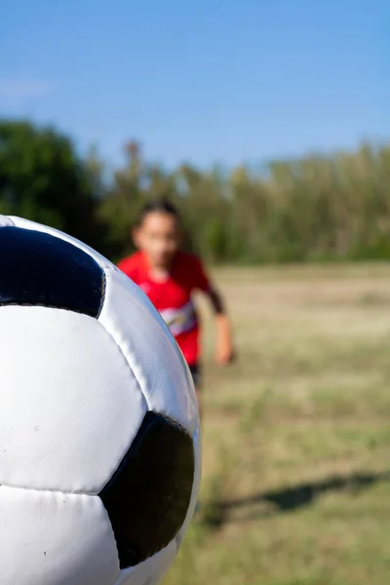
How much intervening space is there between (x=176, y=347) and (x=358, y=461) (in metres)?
3.60

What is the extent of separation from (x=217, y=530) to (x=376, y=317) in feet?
31.4

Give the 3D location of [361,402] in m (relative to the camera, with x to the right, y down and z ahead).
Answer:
(1.31, 0.87, 6.50)

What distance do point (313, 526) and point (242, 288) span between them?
17.1m

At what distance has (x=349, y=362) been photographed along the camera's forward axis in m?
8.45

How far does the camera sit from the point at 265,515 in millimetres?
4008

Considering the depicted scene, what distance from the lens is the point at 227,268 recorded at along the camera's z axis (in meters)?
31.2

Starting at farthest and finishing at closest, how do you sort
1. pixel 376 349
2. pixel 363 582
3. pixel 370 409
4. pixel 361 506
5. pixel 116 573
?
1. pixel 376 349
2. pixel 370 409
3. pixel 361 506
4. pixel 363 582
5. pixel 116 573

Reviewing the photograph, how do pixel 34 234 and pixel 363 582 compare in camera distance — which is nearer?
pixel 34 234

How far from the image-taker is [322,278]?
24453mm

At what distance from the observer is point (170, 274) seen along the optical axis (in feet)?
11.7

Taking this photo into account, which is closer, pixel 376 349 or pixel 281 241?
pixel 376 349

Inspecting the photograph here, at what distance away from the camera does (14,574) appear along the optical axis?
121cm

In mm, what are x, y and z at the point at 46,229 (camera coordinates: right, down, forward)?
(-270, -114, 1497)

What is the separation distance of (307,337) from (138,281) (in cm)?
733

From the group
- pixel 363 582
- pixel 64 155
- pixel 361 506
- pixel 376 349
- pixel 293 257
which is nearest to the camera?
pixel 363 582

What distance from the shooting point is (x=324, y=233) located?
111 ft

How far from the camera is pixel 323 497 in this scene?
4227 mm

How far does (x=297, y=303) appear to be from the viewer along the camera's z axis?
52.5 feet

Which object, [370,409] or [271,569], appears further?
[370,409]

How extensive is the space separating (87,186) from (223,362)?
21.4m

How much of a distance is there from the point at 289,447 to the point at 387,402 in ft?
5.11

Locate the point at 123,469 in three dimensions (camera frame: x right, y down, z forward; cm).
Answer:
(-11, 28, 131)
